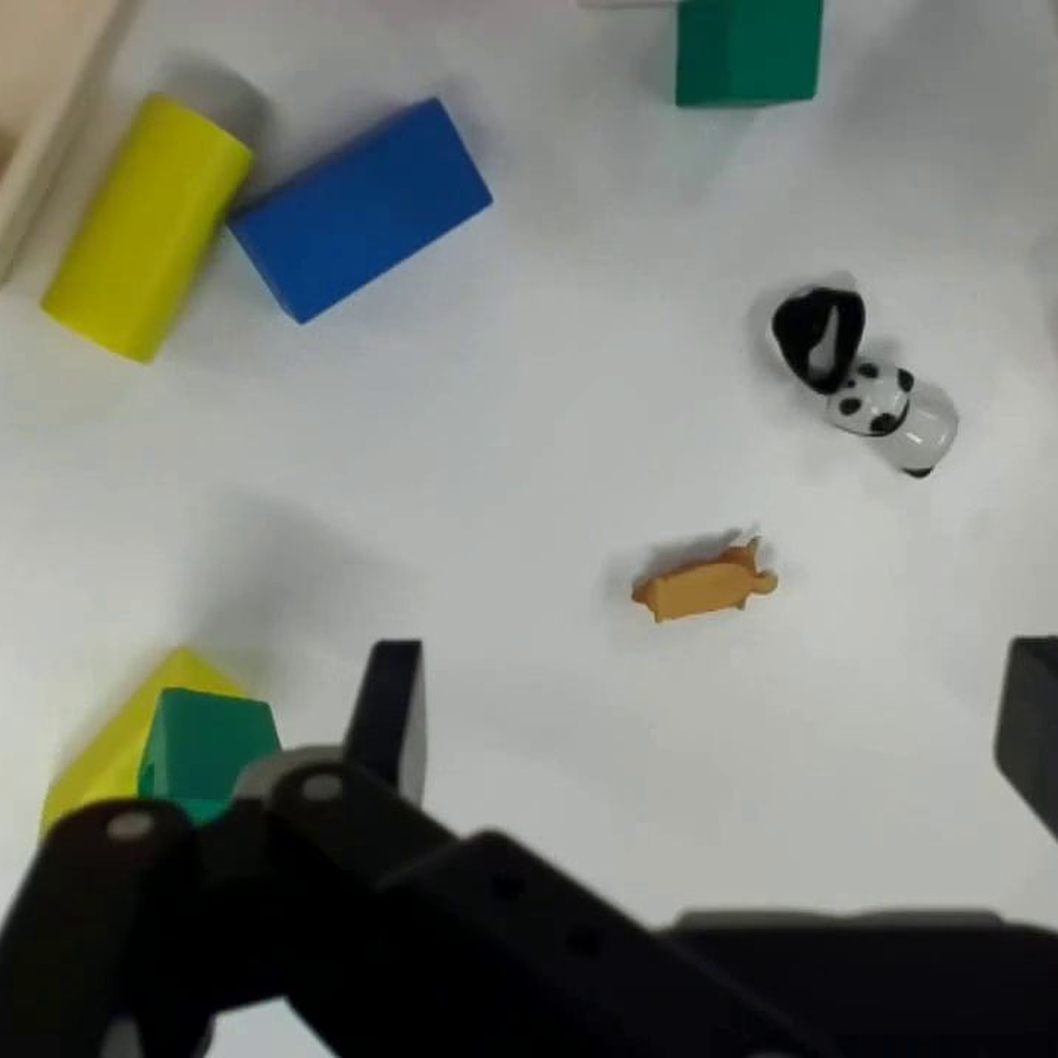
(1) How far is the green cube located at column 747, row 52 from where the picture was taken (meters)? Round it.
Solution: 0.29 meters
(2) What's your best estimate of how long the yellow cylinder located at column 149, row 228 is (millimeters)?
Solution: 60 millimeters
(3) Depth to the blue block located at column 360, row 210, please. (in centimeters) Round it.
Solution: 27 centimeters
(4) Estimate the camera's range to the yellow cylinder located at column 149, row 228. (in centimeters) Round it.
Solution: 26 centimeters
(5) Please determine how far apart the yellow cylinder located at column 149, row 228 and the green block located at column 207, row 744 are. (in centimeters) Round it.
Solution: 13 centimeters
